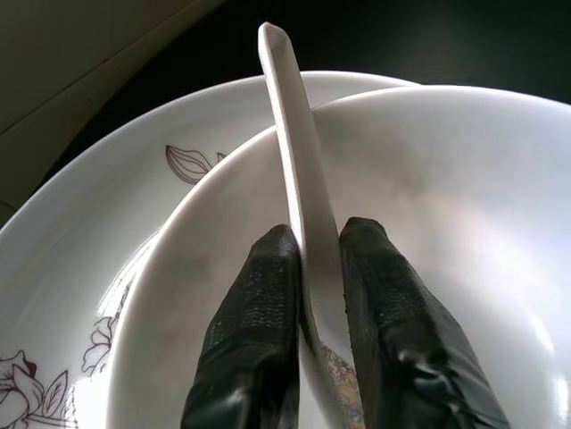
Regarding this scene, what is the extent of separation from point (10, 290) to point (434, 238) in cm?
15.1

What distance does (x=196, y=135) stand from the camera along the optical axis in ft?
0.496

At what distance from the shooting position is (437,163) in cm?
11.8

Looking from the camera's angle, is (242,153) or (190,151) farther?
(190,151)

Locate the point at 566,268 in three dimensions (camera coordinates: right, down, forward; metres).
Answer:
(0.085, 0.018, 0.108)

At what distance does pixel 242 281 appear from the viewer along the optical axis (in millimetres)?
70

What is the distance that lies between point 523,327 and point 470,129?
0.064m

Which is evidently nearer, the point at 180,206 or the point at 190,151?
the point at 180,206

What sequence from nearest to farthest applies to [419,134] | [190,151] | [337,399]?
1. [337,399]
2. [419,134]
3. [190,151]

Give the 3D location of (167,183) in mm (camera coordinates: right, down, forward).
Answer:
(-51, -11, 154)

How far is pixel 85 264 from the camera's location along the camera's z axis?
0.144 metres

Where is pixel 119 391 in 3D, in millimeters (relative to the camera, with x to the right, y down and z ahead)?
(-39, 42, 84)

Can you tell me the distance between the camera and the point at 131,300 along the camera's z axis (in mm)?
89

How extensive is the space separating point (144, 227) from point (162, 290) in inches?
2.54

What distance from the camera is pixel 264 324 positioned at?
61 mm

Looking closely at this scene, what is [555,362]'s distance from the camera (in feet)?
0.344

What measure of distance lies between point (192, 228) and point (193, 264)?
0.010 metres

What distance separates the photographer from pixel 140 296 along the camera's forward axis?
9.0 centimetres

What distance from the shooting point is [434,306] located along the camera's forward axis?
0.204ft

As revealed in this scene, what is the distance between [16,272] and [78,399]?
51 millimetres

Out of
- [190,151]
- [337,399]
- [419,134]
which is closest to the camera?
[337,399]

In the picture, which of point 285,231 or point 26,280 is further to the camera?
point 26,280

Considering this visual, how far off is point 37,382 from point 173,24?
21.7 centimetres
